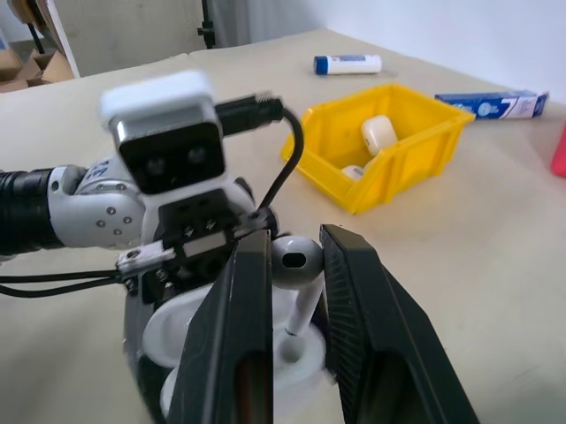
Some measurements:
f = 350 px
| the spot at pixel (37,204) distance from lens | 9 inches |
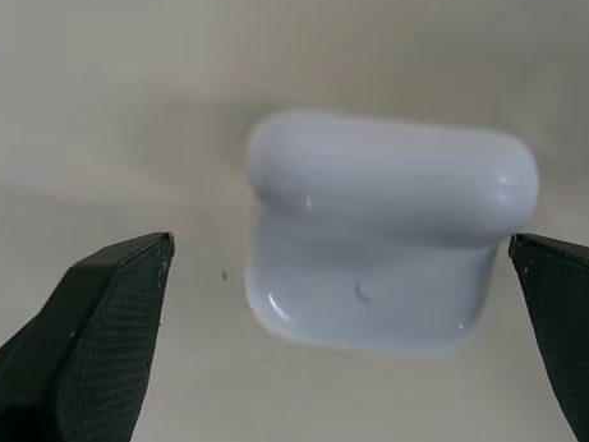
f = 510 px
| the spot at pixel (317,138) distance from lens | 4 inches |
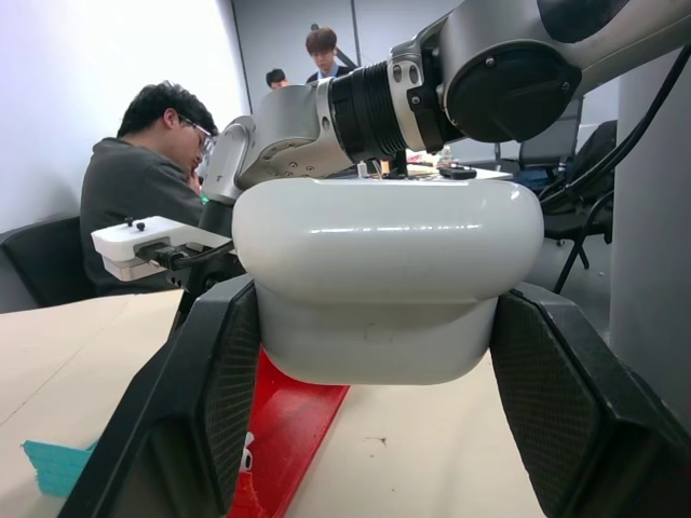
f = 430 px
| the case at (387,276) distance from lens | 3 inches |
